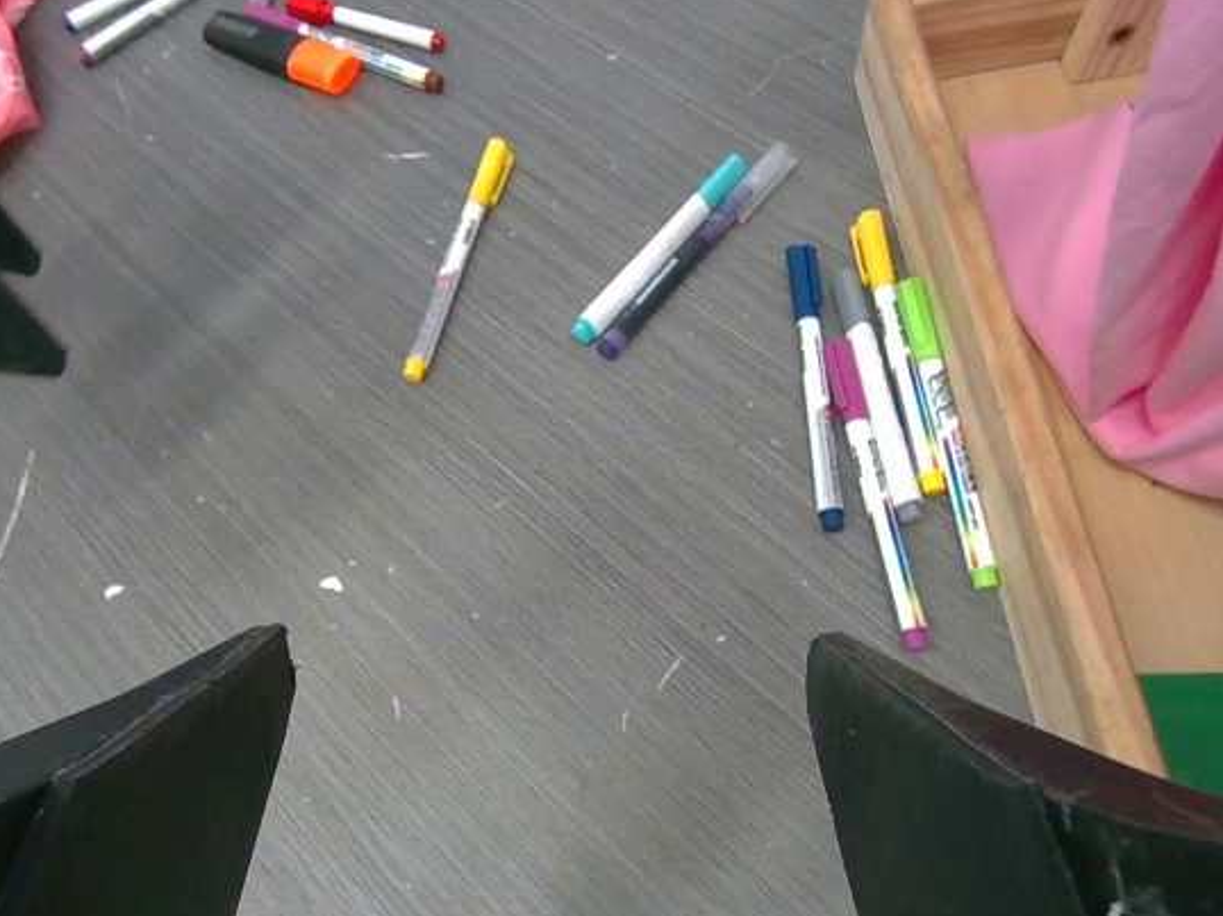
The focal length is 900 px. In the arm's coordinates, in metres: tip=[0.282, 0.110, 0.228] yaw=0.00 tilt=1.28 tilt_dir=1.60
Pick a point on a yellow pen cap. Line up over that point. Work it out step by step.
Yellow pen cap: at (496, 162)
Where the gripper would land: (613, 802)
Offset right in the image ≈ -0.051 m
Offset up in the image ≈ 0.316 m
Image right, in the arm's axes = (cos(yaw), sin(yaw)) = (cos(0.00), sin(0.00)) = (1.000, 0.000)
Image up, in the arm's axes = (-sin(yaw), cos(yaw)) = (0.000, 1.000)
Move = offset right × image right + offset up × image up = -0.051 × (1.000, 0.000) + 0.316 × (0.000, 1.000) = (-0.051, 0.316) m
New position = tip + move = (0.282, 0.110) + (-0.051, 0.316) = (0.231, 0.426) m
Length of the move = √((-0.051)² + 0.316²) = 0.320 m
Lined up to begin with (within 0.02 m)? 0.320 ≥ 0.02, so no
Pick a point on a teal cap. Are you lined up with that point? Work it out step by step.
Teal cap: at (719, 185)
Where the gripper would land: (613, 802)
Offset right in the image ≈ 0.060 m
Offset up in the image ≈ 0.286 m
Image right, in the arm's axes = (cos(yaw), sin(yaw)) = (cos(0.00), sin(0.00)) = (1.000, 0.000)
Image up, in the arm's axes = (-sin(yaw), cos(yaw)) = (0.000, 1.000)
Move = offset right × image right + offset up × image up = 0.060 × (1.000, 0.000) + 0.286 × (0.000, 1.000) = (0.060, 0.286) m
New position = tip + move = (0.282, 0.110) + (0.060, 0.286) = (0.342, 0.396) m
Length of the move = √(0.060² + 0.286²) = 0.292 m
Lined up (within 0.02 m)? 0.292 ≥ 0.02, so no
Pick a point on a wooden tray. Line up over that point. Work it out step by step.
Wooden tray: at (1133, 578)
Where the gripper would land: (613, 802)
Offset right in the image ≈ 0.205 m
Offset up in the image ≈ 0.079 m
Image right, in the arm's axes = (cos(yaw), sin(yaw)) = (cos(0.00), sin(0.00)) = (1.000, 0.000)
Image up, in the arm's axes = (-sin(yaw), cos(yaw)) = (0.000, 1.000)
Move = offset right × image right + offset up × image up = 0.205 × (1.000, 0.000) + 0.079 × (0.000, 1.000) = (0.205, 0.079) m
New position = tip + move = (0.282, 0.110) + (0.205, 0.079) = (0.487, 0.189) m
Length of the move = √(0.205² + 0.079²) = 0.220 m
Lined up to begin with (within 0.02 m)? 0.220 ≥ 0.02, so no
